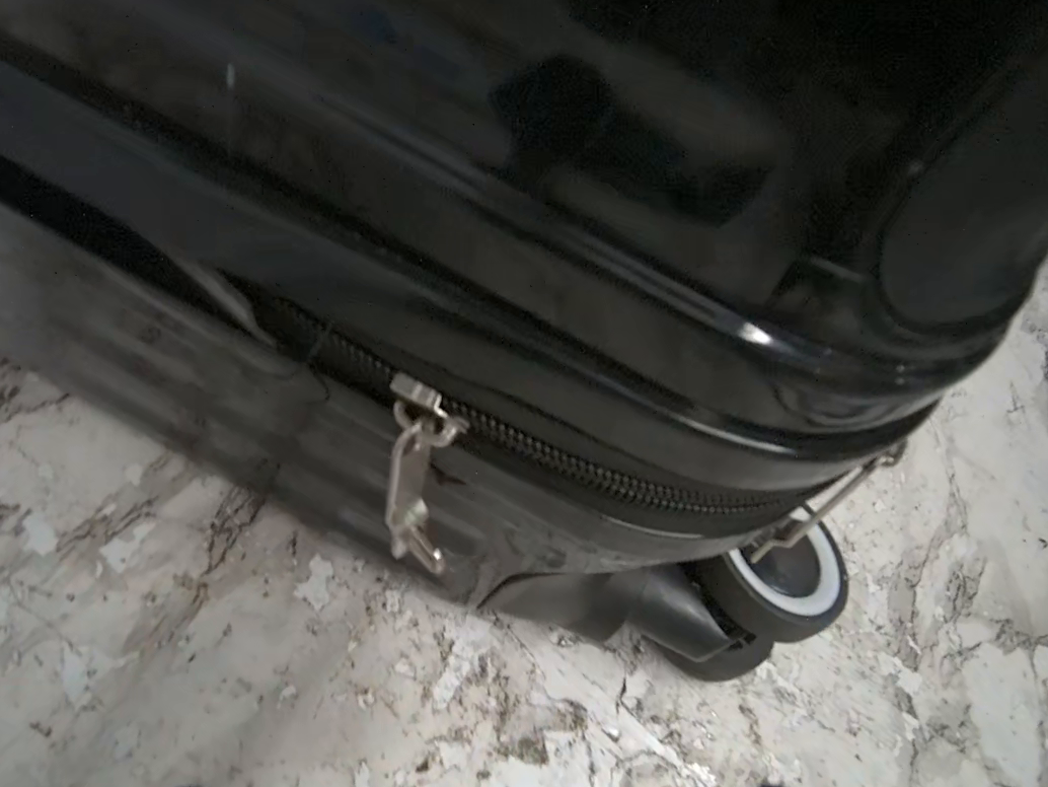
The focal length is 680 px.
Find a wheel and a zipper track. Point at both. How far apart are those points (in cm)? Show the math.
Wheel: at (781, 597), depth: about 20.6 cm
Zipper track: at (335, 352), depth: about 12.1 cm
Offset across the image: about 13.4 cm
Depth offset = 20.6 - 12.1 = 8.5 cm
Total distance = sqrt(offset across the image^2 + depth offset^2) = sqrt(13.4^2 + 8.5^2) = 15.9 cm
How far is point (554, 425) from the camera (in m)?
0.111
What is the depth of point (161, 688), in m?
0.194
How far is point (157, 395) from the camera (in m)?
0.184
